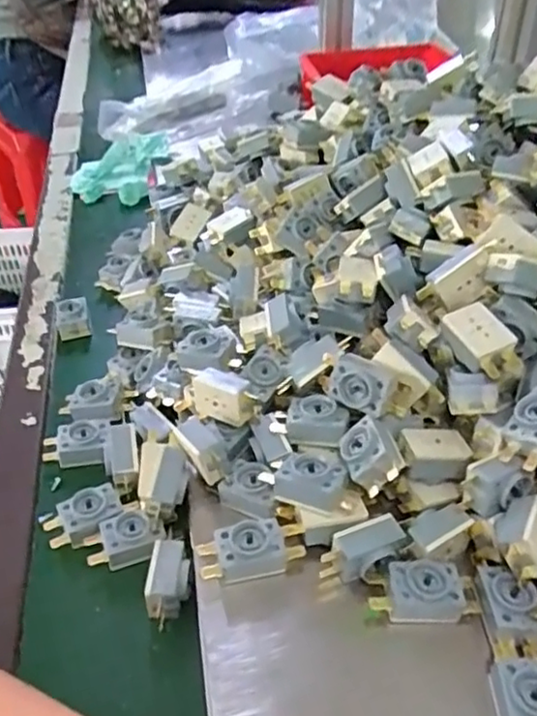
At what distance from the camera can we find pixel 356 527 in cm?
35.5

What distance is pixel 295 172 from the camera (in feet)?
2.02

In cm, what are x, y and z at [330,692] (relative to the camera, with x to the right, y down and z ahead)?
(3.1, 16.5, 31.2)

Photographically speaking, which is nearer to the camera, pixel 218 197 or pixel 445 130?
pixel 445 130

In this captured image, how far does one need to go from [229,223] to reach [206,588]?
347 mm

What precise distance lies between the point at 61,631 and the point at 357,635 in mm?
170

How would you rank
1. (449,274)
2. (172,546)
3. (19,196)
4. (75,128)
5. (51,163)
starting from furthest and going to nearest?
(19,196) > (75,128) > (51,163) > (449,274) > (172,546)

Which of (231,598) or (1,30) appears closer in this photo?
(231,598)

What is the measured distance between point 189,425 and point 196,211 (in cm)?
29.1

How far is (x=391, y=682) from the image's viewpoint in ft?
1.04

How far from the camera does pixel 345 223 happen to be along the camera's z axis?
54.0 centimetres

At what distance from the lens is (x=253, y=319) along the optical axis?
19.00 inches

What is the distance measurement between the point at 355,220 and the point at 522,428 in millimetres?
240

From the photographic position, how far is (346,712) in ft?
1.00

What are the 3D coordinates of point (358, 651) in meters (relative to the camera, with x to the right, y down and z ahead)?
(0.047, 0.152, 0.330)

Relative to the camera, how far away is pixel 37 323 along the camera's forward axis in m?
0.58

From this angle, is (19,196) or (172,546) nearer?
(172,546)

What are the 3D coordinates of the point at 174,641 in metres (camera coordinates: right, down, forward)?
(-0.053, 0.159, 0.356)

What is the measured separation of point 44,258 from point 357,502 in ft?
1.48

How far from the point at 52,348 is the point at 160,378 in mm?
143

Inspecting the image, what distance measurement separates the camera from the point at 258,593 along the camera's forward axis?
13.82 inches

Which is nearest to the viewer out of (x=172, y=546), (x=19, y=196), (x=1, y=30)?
(x=172, y=546)

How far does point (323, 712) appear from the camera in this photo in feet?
1.00
